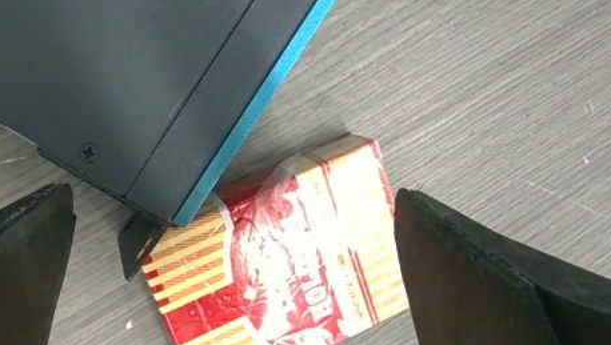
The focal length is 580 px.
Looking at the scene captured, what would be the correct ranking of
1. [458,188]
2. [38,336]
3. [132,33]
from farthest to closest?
[458,188], [132,33], [38,336]

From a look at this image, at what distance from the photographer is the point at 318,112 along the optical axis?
21.6 centimetres

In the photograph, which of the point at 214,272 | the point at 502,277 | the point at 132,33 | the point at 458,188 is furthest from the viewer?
the point at 458,188

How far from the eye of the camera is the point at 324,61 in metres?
0.213

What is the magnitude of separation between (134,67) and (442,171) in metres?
0.139

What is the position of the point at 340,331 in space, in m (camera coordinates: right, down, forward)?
(0.012, 0.056, 0.212)

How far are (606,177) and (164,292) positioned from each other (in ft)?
0.659

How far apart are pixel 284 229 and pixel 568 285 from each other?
0.118 m

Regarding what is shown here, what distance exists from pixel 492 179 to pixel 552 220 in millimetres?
38

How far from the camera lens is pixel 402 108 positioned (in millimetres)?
228

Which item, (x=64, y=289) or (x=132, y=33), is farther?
(x=64, y=289)

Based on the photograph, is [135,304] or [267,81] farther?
[135,304]

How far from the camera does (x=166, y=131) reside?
0.155 metres

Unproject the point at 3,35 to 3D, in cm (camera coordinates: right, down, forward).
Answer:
(-7.6, -3.4, 13.5)

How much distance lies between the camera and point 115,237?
198 millimetres

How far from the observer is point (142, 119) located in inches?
5.96

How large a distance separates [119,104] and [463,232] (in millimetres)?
91

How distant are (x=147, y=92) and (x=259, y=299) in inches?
3.34

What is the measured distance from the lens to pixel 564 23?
9.75 inches

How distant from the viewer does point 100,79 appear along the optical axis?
0.477 feet

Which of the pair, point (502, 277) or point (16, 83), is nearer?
point (502, 277)

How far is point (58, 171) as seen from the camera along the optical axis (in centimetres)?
18.7

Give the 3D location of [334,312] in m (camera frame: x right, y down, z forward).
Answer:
(0.009, 0.049, 0.210)
